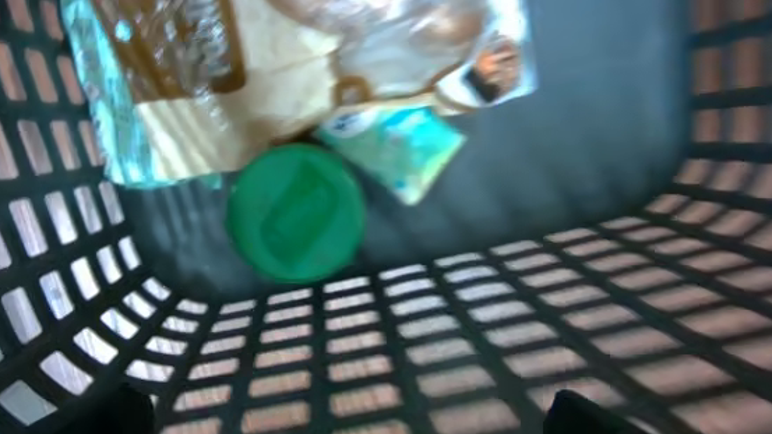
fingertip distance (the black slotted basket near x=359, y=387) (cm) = 9.3
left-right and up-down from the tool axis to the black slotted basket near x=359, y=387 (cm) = 0.7 to the right, then 6.0 down
